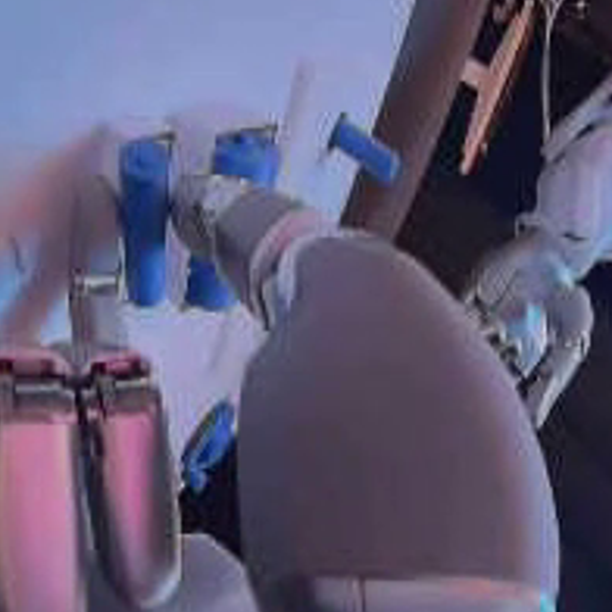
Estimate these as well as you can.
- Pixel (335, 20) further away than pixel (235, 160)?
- yes
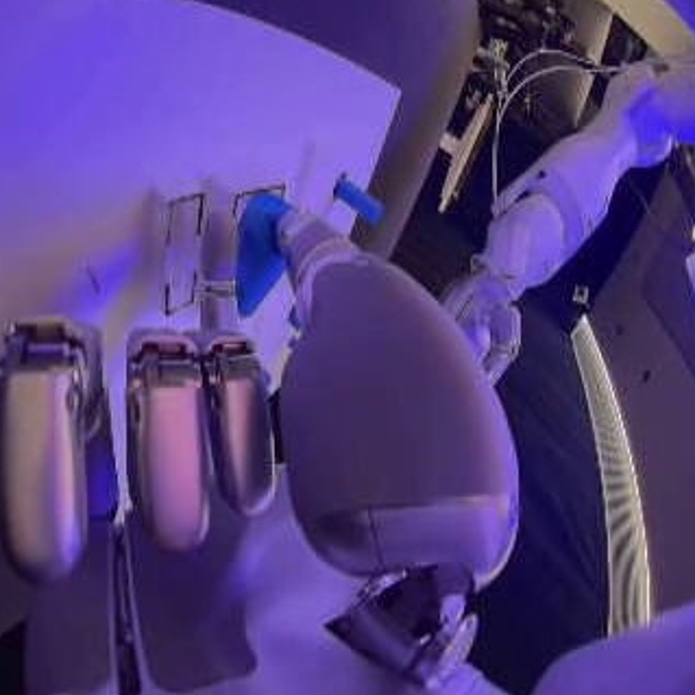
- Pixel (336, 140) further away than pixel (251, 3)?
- yes
